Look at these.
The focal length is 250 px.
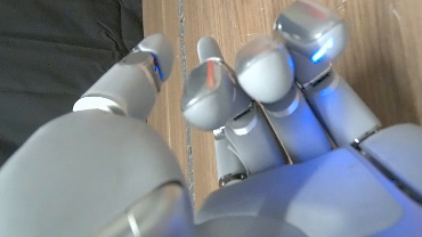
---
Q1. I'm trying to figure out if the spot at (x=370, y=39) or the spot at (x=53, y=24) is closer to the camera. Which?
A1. spot at (x=370, y=39)

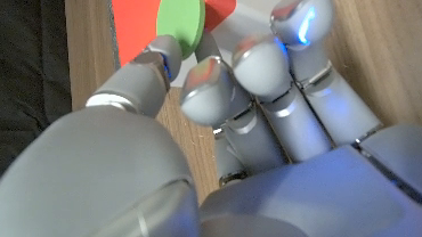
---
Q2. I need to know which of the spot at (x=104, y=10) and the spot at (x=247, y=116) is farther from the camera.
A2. spot at (x=104, y=10)

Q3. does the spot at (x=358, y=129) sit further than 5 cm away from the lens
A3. yes

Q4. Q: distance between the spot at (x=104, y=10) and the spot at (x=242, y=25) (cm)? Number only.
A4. 39.3

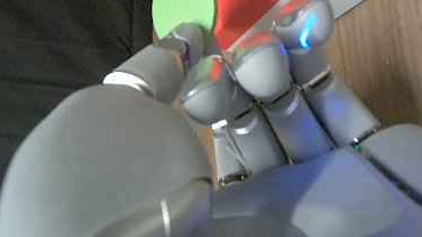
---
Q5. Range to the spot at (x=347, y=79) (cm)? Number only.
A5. 17.8

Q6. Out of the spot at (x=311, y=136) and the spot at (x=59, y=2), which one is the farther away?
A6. spot at (x=59, y=2)

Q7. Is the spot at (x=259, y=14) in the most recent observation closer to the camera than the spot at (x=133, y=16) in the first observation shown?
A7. yes

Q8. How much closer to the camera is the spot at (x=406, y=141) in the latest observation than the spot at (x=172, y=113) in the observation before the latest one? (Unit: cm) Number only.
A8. 23.7

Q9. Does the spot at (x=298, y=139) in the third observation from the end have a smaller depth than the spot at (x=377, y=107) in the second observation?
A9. yes

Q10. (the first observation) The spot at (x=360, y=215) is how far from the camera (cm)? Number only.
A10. 5.7

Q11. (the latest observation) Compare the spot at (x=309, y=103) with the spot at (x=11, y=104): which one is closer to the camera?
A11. spot at (x=309, y=103)

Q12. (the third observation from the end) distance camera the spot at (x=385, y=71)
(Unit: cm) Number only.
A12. 13.2

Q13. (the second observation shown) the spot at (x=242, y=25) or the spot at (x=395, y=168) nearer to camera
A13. spot at (x=395, y=168)

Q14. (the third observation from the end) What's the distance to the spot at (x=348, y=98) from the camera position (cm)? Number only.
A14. 8.5

